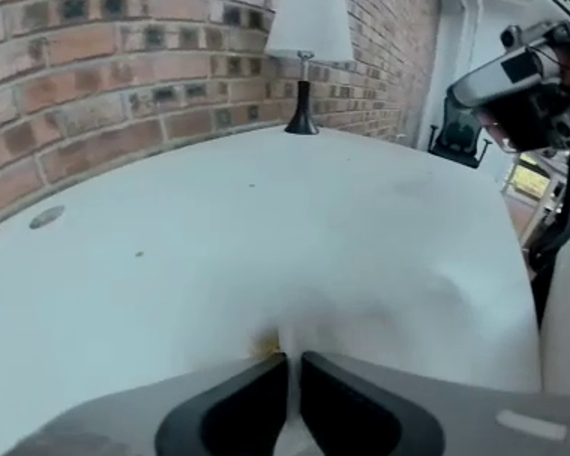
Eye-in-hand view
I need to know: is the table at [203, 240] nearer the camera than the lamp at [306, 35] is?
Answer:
Yes
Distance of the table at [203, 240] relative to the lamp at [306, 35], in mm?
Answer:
Around 484 mm
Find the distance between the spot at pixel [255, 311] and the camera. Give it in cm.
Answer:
Around 14.3 cm
